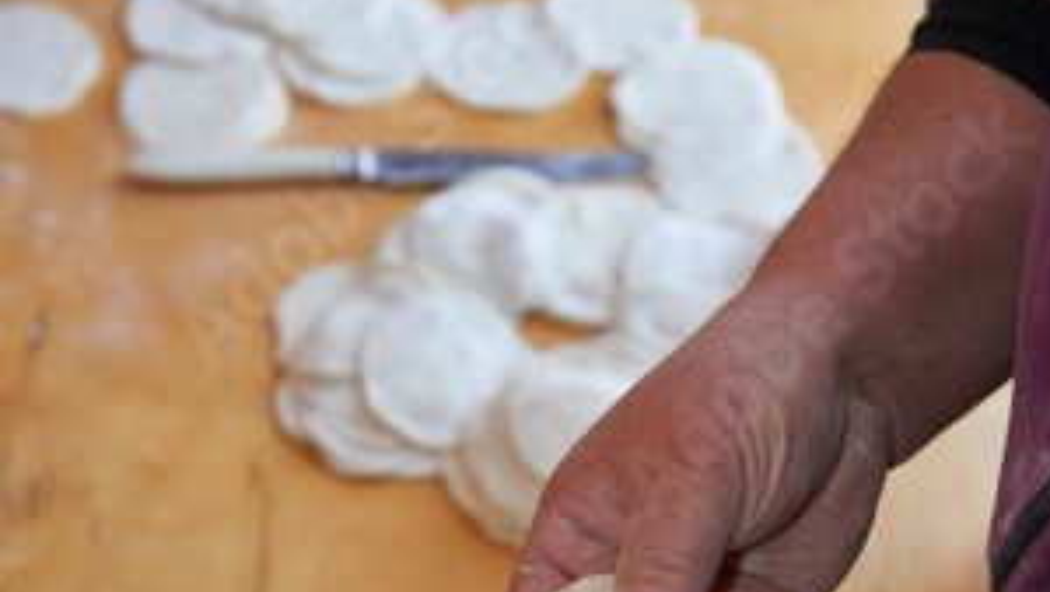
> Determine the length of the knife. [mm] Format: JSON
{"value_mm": 214}
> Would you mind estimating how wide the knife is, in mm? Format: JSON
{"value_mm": 14}
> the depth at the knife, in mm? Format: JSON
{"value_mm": 931}
